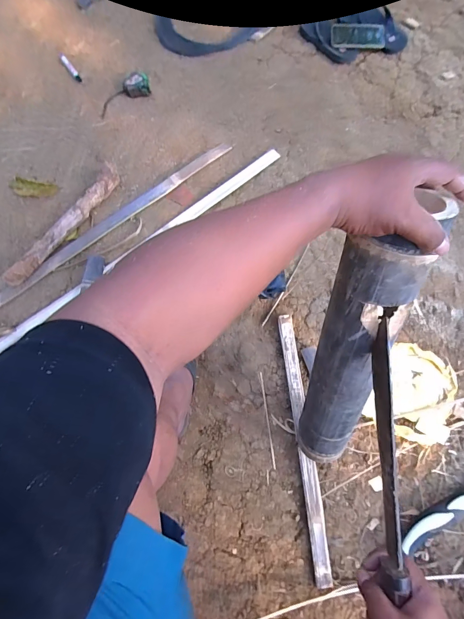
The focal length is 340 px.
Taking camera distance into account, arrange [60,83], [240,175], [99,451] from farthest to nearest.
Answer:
[60,83], [240,175], [99,451]

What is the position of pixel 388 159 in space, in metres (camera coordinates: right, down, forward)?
(0.139, -0.133, 0.301)

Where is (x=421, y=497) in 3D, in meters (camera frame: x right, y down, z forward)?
(0.341, 0.339, 0.611)

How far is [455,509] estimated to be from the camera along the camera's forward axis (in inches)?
22.94

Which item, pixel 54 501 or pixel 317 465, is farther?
pixel 317 465

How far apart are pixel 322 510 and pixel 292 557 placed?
9.5 cm

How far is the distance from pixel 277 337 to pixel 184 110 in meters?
0.739

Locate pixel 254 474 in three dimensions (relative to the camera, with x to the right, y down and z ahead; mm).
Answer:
(43, 315, 649)

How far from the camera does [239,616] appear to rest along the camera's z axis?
0.560 metres

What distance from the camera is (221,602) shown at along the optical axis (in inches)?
22.40

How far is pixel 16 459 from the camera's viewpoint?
13.4 centimetres

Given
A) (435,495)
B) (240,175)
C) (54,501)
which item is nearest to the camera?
(54,501)

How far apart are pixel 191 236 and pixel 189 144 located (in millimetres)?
834

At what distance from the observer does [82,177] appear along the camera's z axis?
903 mm

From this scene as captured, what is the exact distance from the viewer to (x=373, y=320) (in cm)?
37.5

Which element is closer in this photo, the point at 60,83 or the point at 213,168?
the point at 213,168

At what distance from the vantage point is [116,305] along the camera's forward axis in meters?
0.204

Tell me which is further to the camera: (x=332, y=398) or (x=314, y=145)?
(x=314, y=145)

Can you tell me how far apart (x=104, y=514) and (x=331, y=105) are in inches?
43.89

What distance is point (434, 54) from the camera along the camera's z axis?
1.072 m

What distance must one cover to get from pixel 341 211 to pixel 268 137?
0.785m

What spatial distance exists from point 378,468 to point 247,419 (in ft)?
0.837

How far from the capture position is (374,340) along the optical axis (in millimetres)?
384
